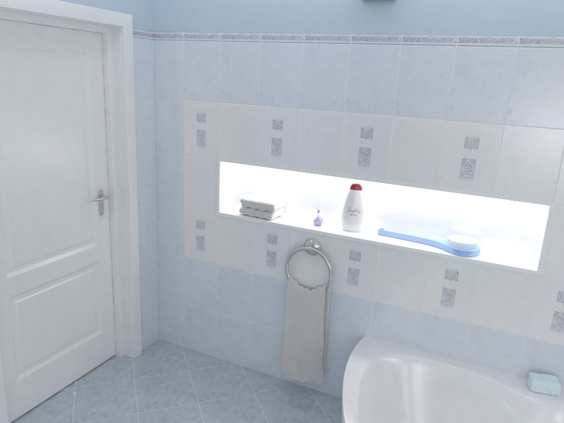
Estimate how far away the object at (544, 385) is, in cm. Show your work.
Opposite edges: (527, 380), (561, 386)
True span ≈ 16.4 cm
Span in the image = √((561 - 527)² + (386 - 380)²) = 35 px
Focal length ≈ 490 px
Depth = focal length × true span / span in the image = 490 × 16.4 / 35 = 229.6 cm
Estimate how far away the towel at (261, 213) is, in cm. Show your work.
Opposite edges: (239, 212), (282, 214)
True span ≈ 26.0 cm
Span in the image = √((282 - 239)² + (214 - 212)²) = 43 px
Depth = focal length × true span / span in the image = 490 × 26.0 / 43 = 296.3 cm
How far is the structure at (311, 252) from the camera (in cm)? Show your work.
Opposite edges: (307, 239), (327, 290)
True span ≈ 30.8 cm
Span in the image = √((327 - 307)² + (290 - 239)²) = 55 px
Depth = focal length × true span / span in the image = 490 × 30.8 / 55 = 274.4 cm
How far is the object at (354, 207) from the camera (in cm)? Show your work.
Opposite edges: (353, 183), (353, 232)
True span ≈ 27.3 cm
Span in the image = 232 - 183 = 49 px
Depth = focal length × true span / span in the image = 490 × 27.3 / 49 = 273.0 cm
